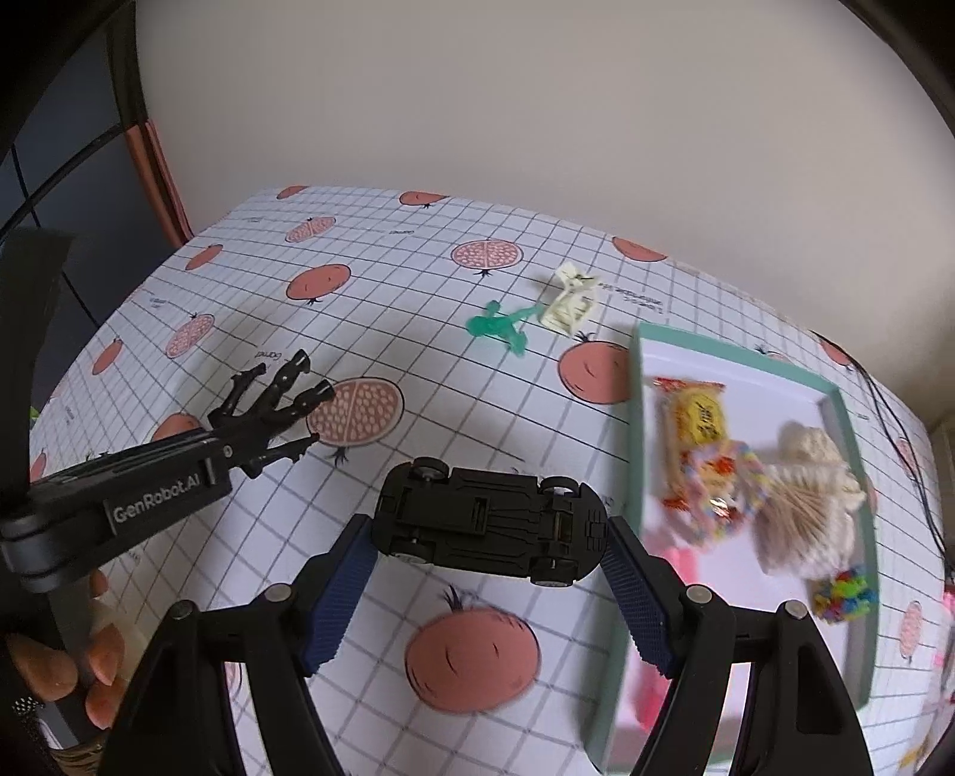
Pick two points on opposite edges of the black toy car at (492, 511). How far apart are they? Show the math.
True size: about 3.2 cm
Edge pixels: (483, 573), (498, 472)
Size in pixels = sqrt((498 - 483)^2 + (573 - 472)^2) = 102 px
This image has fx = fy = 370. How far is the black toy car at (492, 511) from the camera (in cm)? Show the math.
Distance from the camera = focal length * true size / size in pixels = 370 * 3.2 / 102 = 11.6 cm
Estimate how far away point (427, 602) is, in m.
0.179
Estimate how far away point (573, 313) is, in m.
0.267
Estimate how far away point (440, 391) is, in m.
0.254
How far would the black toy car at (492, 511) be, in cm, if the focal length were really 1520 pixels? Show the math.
Distance from the camera = focal length * true size / size in pixels = 1520 * 3.2 / 102 = 47.7 cm
